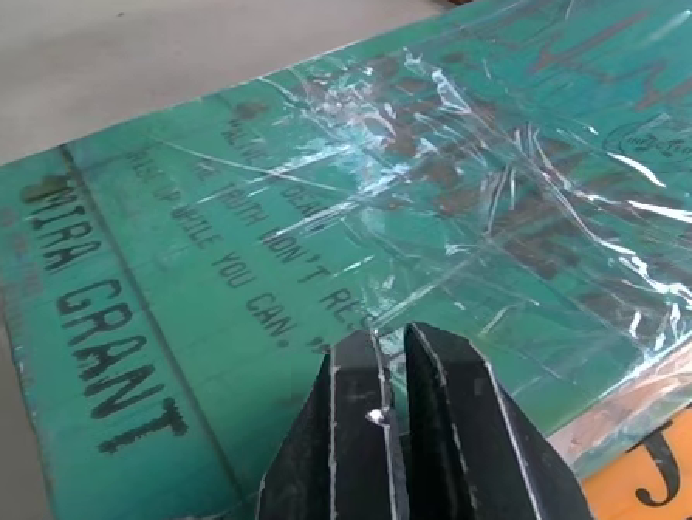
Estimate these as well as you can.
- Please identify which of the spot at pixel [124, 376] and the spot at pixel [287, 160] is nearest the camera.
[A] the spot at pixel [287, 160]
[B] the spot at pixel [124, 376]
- B
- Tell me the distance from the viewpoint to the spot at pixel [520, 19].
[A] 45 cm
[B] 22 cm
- B
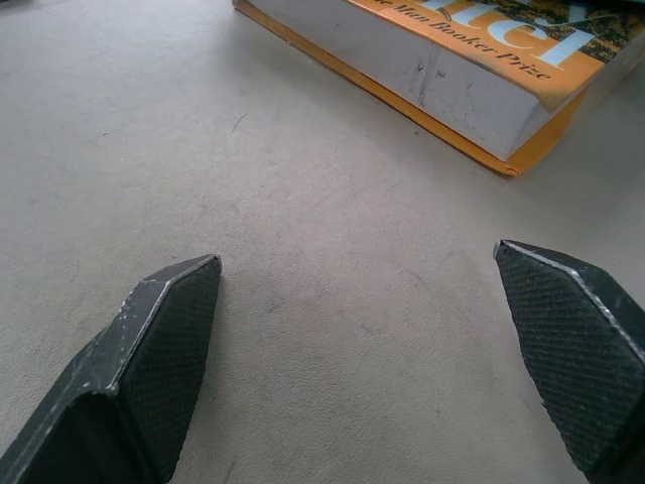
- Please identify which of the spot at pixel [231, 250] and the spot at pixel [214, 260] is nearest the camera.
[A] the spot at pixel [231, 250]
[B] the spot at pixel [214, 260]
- B
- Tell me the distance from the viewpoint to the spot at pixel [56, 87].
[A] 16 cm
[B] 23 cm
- A
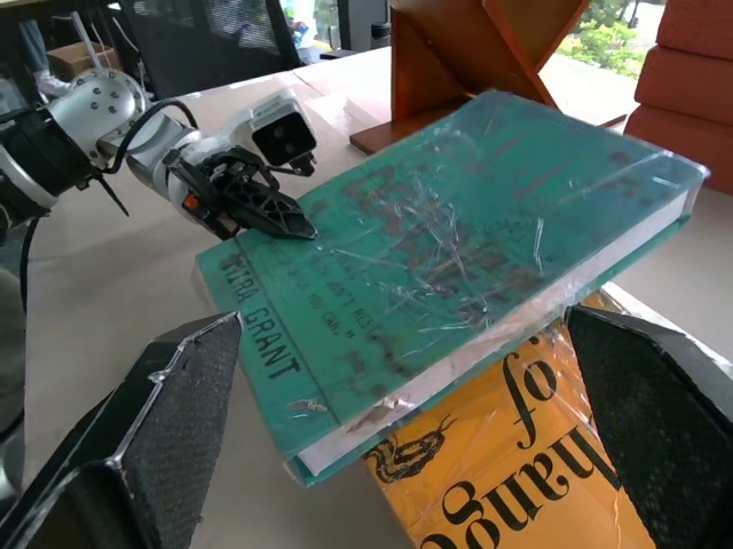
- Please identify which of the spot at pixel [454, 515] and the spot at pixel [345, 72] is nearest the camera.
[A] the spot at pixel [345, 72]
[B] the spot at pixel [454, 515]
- B
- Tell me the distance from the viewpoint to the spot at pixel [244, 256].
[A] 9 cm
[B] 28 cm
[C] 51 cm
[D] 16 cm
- B
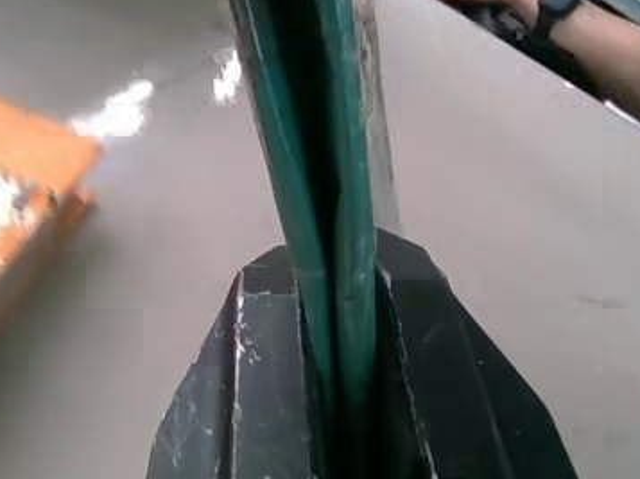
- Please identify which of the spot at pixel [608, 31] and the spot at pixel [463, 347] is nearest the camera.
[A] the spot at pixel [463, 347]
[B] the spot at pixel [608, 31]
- A
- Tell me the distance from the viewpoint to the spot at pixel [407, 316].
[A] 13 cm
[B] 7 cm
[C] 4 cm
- B
